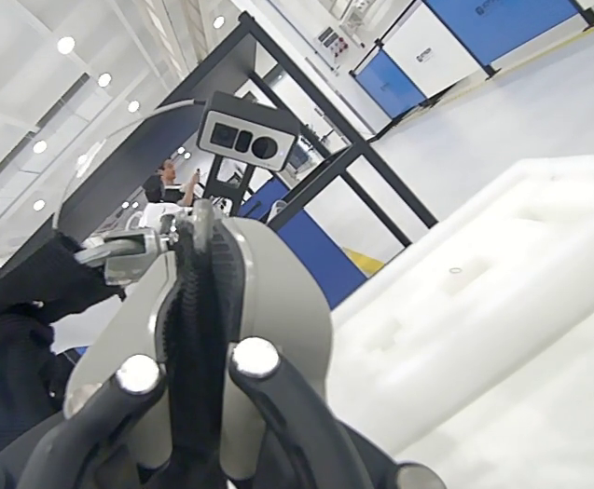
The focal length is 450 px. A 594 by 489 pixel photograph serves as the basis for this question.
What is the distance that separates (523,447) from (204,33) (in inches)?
264.20

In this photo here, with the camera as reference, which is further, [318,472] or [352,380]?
[352,380]

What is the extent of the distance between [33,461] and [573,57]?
3975 millimetres

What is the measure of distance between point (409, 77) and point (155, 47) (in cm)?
363.9

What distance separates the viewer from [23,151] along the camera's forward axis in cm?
589.3

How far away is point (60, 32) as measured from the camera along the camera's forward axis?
484.3 centimetres

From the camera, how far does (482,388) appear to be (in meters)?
0.34

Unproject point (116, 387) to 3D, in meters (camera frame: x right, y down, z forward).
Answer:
(-0.034, 0.026, 0.077)

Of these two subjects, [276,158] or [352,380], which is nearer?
[276,158]

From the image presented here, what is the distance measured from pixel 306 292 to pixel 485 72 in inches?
197.62

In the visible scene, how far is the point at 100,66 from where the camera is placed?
5990 millimetres

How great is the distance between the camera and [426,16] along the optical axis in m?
4.55

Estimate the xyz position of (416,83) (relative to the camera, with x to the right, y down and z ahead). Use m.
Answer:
(1.244, -1.780, 5.270)

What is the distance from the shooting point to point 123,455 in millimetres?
76

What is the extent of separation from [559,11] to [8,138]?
6.20m

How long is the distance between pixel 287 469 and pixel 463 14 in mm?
4891

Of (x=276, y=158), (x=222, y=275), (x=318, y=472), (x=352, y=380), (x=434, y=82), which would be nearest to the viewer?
(x=318, y=472)

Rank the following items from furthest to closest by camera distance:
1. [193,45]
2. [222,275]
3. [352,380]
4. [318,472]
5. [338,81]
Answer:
[193,45]
[338,81]
[352,380]
[222,275]
[318,472]

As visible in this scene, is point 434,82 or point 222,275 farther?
point 434,82

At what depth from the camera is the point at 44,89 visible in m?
5.37

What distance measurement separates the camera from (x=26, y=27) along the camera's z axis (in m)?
4.38

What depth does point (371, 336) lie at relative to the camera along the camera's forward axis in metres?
0.44

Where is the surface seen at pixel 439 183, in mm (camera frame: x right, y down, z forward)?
(851, -380, 3030)
